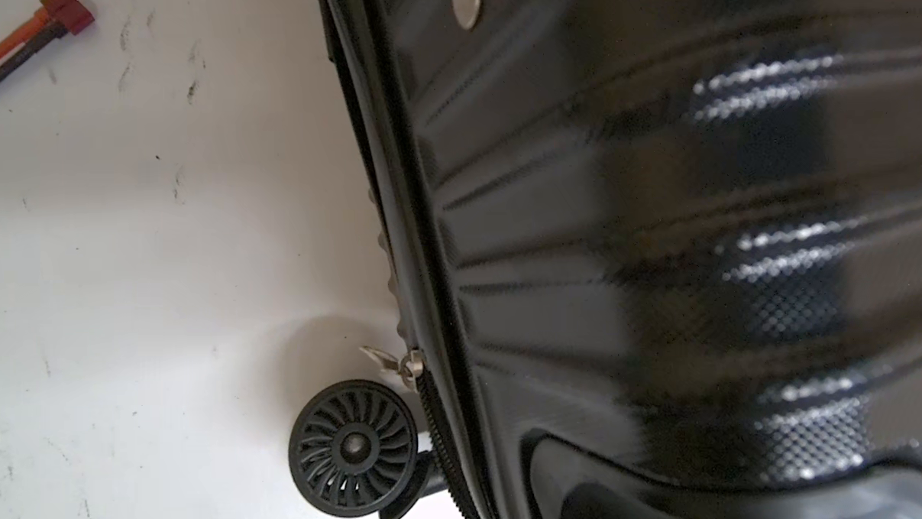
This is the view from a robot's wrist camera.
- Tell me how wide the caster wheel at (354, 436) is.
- Maybe 5.4 centimetres.
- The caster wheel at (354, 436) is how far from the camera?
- I'd estimate 22.6 centimetres.
